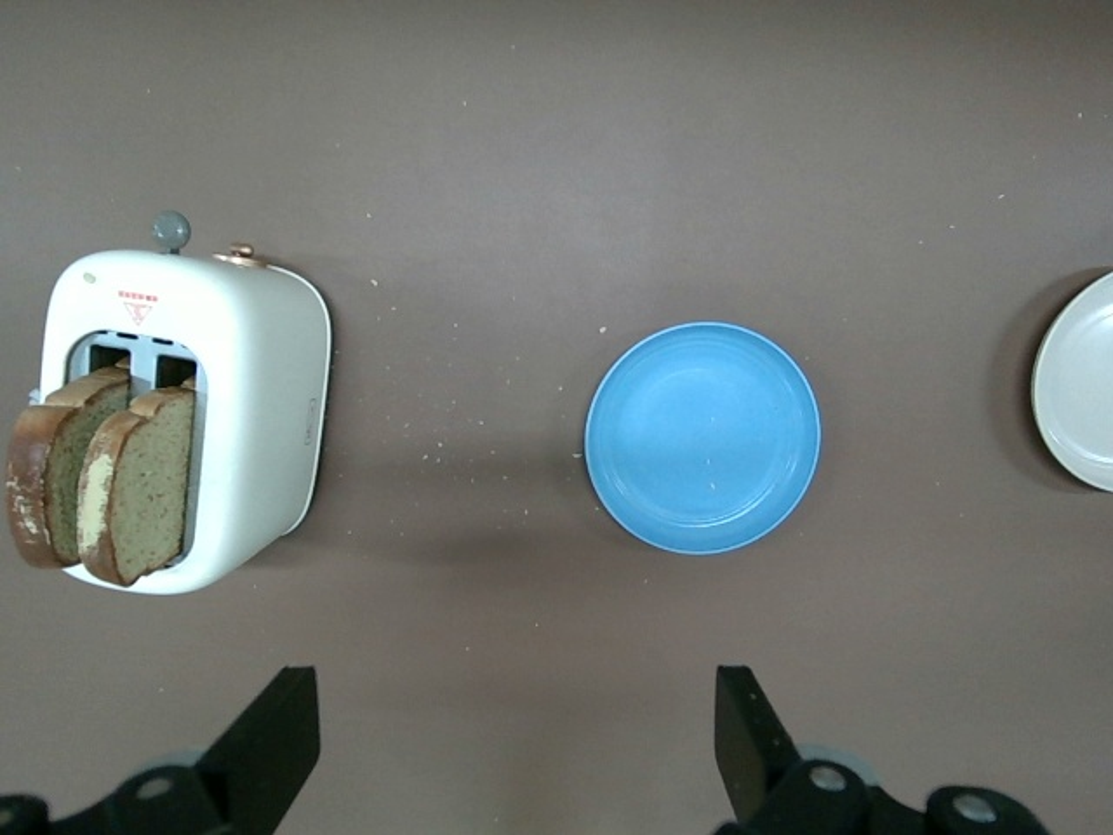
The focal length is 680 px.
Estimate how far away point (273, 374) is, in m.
0.458
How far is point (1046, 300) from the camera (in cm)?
57.2
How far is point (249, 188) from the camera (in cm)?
55.2
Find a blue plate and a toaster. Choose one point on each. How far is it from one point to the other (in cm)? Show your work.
Blue plate: pixel (701, 434), depth ~ 58.4 cm
Toaster: pixel (209, 407), depth ~ 41.8 cm
Offset in the image plane ~ 34.1 cm
Depth offset = 58.4 - 41.8 = 16.6 cm
Distance = sqrt(offset in the image plane**2 + depth offset**2) = sqrt(34.1**2 + 16.6**2) = 37.9 cm
